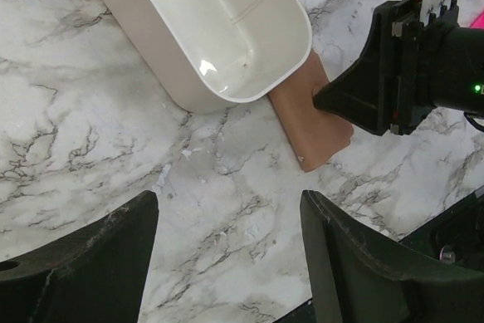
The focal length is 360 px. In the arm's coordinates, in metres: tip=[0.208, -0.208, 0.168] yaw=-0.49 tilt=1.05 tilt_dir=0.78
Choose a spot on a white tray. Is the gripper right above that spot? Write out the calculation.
White tray: at (207, 9)
Going straight down, the gripper lands at: (147, 193)
Error right in the image ≈ 0.045 m
Error up in the image ≈ 0.161 m
Image right, in the arm's axes = (cos(yaw), sin(yaw)) = (cos(-0.49), sin(-0.49)) = (0.882, -0.471)
Image up, in the arm's axes = (-sin(yaw), cos(yaw)) = (0.471, 0.882)
Move = error right × image right + error up × image up = 0.045 × (0.882, -0.471) + 0.161 × (0.471, 0.882) = (0.116, 0.121) m
Goal = tip + move = (0.208, -0.208) + (0.116, 0.121) = (0.324, -0.087) m
Length of the move = √(0.116² + 0.121²) = 0.168 m
Lined up (within 0.02 m)? 0.168 ≥ 0.02, so no
